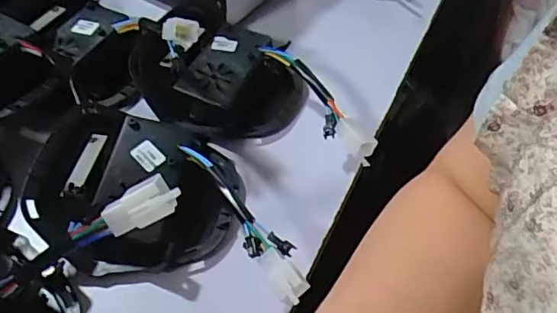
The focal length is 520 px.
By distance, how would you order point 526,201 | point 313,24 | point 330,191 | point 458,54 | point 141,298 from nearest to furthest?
point 526,201, point 141,298, point 330,191, point 313,24, point 458,54

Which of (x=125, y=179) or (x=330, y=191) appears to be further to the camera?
(x=330, y=191)

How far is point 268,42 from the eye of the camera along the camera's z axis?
1.476 feet

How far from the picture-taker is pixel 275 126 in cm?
42.2

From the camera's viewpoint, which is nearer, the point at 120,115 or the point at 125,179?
the point at 125,179

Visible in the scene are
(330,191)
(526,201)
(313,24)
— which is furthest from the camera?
(313,24)

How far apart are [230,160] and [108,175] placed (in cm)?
9.6

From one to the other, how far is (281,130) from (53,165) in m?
0.172

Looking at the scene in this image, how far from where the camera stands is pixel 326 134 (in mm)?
391

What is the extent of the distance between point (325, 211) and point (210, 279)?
96 mm

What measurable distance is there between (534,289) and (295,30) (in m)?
0.363

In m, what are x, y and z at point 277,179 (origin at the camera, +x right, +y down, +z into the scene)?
(-0.001, 0.018, 0.395)

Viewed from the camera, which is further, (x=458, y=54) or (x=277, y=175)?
(x=458, y=54)

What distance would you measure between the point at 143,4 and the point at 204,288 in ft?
1.097

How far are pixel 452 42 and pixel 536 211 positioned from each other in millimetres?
671

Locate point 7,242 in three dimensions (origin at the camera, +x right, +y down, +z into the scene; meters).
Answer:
(-0.178, 0.056, 0.341)

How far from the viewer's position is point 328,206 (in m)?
0.382

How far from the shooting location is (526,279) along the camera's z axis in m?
0.227

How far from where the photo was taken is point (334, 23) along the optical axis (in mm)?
533

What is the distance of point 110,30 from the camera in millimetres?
447

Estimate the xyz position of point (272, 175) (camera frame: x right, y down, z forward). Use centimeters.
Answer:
(-0.5, 1.4, 39.7)

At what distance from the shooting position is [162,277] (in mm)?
337

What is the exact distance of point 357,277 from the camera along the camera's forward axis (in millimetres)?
299
